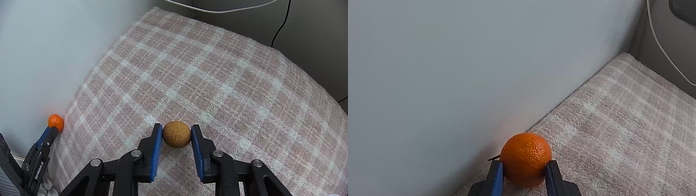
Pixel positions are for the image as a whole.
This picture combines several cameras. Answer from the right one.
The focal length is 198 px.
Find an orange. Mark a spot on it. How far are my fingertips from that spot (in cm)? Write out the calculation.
Where the fingertips would meet: pixel (524, 166), depth ≈ 13.1 cm
Orange: pixel (526, 159), depth ≈ 11.5 cm
Ahead = object depth - fingertip depth = 11.5 - 13.1 = -1.6 cm
Right of the fingertips ≈ 0.1 cm
Down from the fingertips ≈ -0.9 cm
Total distance = sqrt(ahead^2 + right^2 + down^2) = sqrt((-1.6)^2 + 0.1^2 + (-0.9)^2) = 1.8 cm
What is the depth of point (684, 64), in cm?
33.8
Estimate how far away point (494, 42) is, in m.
0.083
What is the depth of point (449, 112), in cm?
8.4
